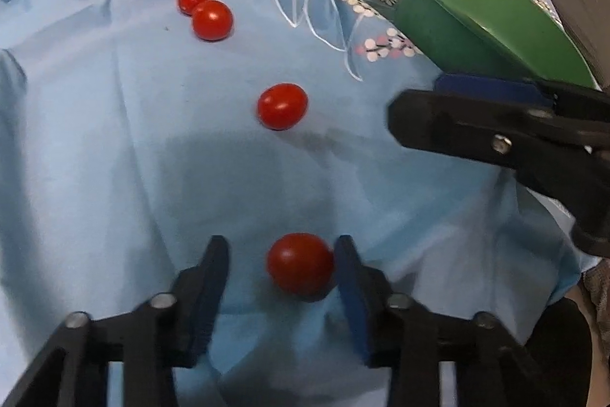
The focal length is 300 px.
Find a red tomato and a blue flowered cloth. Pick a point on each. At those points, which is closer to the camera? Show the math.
Red tomato: at (299, 263), depth ≈ 11.7 cm
Blue flowered cloth: at (76, 146), depth ≈ 15.3 cm
Compare the depths: 11.7 < 15.3
Answer: red tomato
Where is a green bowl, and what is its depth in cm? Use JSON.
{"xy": [467, 19], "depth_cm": 13.4}
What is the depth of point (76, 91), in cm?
17.3
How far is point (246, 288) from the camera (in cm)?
12.9
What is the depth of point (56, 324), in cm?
9.9
